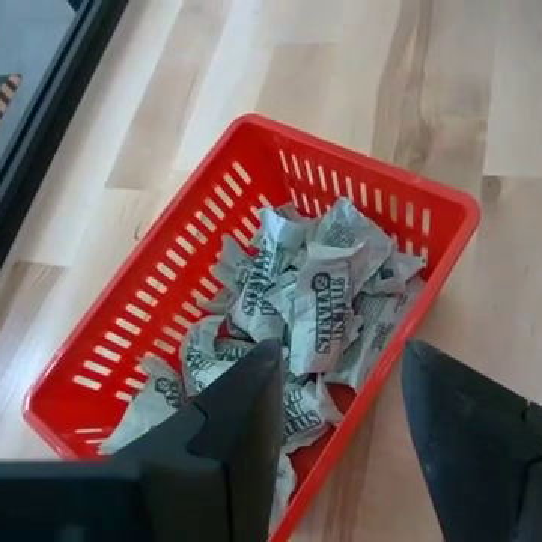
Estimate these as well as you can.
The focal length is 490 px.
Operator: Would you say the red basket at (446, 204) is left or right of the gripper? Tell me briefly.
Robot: The red basket at (446, 204)? right.
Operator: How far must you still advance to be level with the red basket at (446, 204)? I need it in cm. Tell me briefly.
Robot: Close to 7.2cm.
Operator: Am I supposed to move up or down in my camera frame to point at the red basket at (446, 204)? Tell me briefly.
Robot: Should be up.
